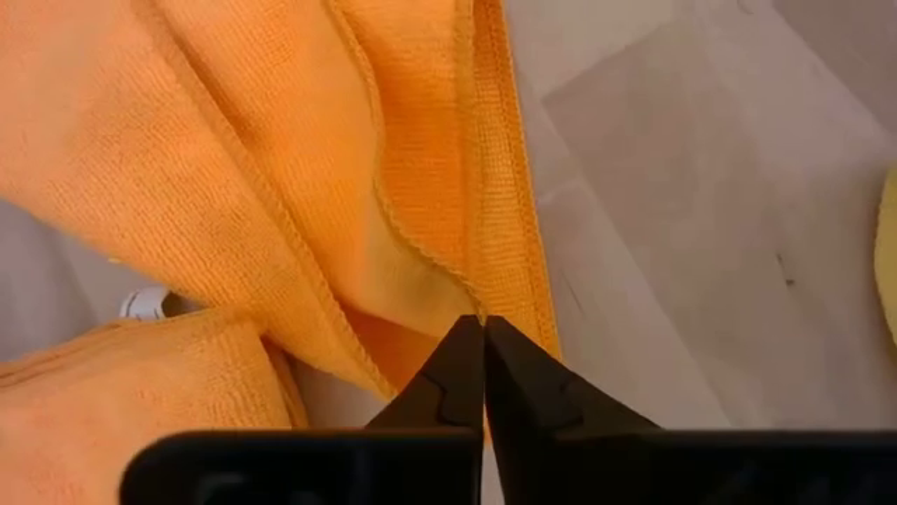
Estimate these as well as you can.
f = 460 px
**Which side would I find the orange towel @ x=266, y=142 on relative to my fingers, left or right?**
I'd say left.

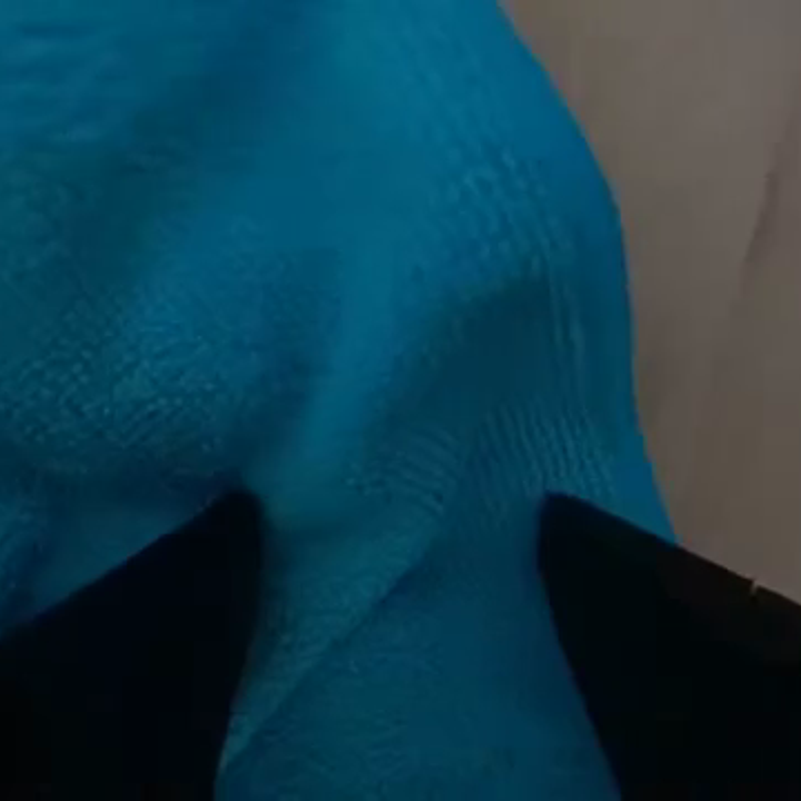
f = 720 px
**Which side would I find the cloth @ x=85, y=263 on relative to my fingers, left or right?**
I'd say left.

